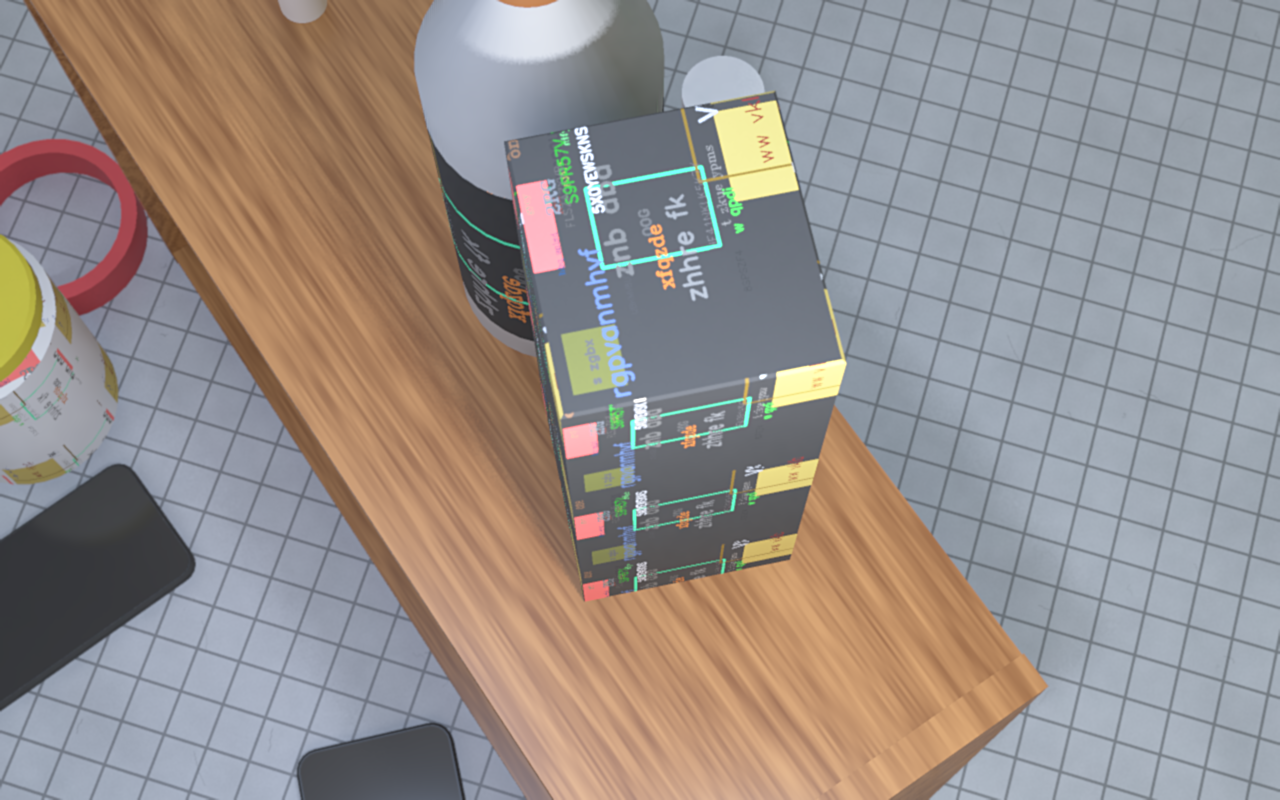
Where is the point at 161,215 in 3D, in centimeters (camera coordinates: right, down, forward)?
(-23.7, -9.1, 95.5)

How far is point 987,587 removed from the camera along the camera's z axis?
0.948m

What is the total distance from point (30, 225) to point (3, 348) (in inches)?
7.33

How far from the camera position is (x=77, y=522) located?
95.2 centimetres

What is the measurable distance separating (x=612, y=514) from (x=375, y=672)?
1.398 ft

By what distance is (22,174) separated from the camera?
3.319ft

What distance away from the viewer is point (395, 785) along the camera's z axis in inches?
35.81

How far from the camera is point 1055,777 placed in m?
0.918

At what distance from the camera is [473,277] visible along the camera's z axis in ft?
2.036

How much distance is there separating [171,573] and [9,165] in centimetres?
23.4

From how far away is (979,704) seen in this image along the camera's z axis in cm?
61.9

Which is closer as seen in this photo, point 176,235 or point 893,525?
point 893,525

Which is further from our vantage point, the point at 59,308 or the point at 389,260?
the point at 59,308

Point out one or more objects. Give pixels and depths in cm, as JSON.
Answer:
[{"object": "box", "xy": [676, 338], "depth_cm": 45.9}]

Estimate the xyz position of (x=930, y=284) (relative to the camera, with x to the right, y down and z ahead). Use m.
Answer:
(0.150, -0.060, 1.001)

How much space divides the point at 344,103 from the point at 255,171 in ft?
0.132

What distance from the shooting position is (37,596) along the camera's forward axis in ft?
3.083

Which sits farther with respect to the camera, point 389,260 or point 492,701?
point 389,260
